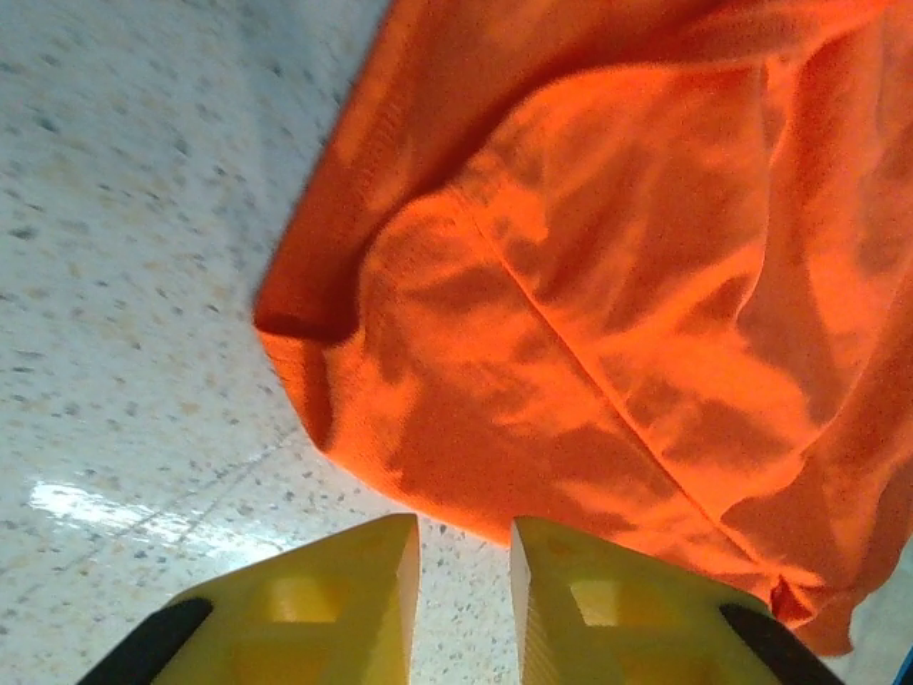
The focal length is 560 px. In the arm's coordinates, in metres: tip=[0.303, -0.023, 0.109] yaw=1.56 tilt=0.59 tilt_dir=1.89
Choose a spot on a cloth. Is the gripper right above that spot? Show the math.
Cloth: at (588, 284)
Spot straight below the gripper: (302, 382)
Offset right in the image ~ 0.113 m
Offset up in the image ~ 0.019 m
Image right, in the arm's axes = (cos(yaw), sin(yaw)) = (cos(1.56), sin(1.56)) = (0.011, 1.000)
Image up, in the arm's axes = (-sin(yaw), cos(yaw)) = (-1.000, 0.011)
Move = offset right * image right + offset up * image up = 0.113 * (0.011, 1.000) + 0.019 * (-1.000, 0.011) = (-0.018, 0.113) m
New position = tip + move = (0.303, -0.023) + (-0.018, 0.113) = (0.285, 0.090) m
Distance to move = sqrt((-0.018)**2 + 0.113**2) = 0.114 m
Lined up (within 0.02 m)? 0.114 >= 0.02, so no
